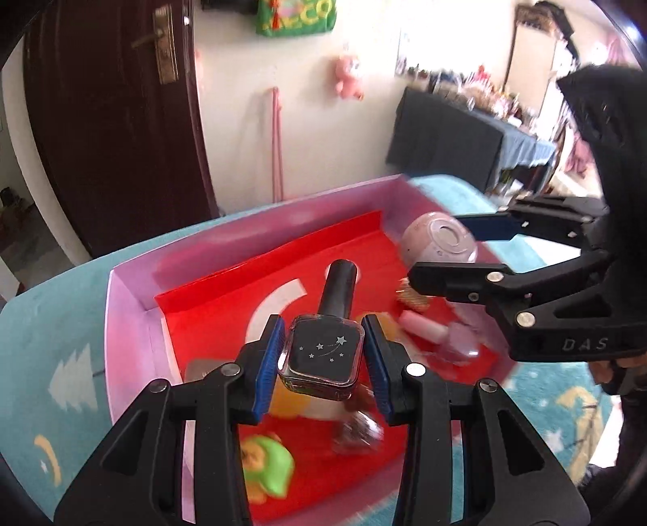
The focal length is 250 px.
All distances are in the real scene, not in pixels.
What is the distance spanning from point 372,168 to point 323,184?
355 mm

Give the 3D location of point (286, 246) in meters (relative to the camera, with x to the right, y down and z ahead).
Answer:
(-0.032, -0.011, 0.231)

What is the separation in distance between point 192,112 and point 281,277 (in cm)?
68.1

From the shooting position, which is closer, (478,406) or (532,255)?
(478,406)

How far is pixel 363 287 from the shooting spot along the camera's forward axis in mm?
238

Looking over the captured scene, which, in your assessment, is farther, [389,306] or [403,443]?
[389,306]

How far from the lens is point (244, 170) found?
1137 millimetres

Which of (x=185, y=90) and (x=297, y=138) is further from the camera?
(x=297, y=138)

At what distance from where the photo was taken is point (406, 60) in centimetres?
100.3

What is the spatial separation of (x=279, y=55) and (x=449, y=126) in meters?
0.858

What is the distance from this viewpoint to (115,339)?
0.125 meters

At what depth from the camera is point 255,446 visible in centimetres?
11.6

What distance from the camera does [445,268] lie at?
10.2 cm

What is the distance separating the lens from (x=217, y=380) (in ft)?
0.228

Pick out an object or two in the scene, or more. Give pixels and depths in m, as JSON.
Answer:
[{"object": "black cap", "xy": [339, 287], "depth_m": 0.122}, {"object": "dark nail polish bottle", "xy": [321, 356], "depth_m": 0.097}, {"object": "pink box", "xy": [134, 323], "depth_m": 0.165}]

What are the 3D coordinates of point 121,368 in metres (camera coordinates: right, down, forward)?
(-0.136, 0.075, 0.116)

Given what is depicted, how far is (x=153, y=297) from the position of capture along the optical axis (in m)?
0.193

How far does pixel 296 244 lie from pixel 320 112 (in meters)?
1.088
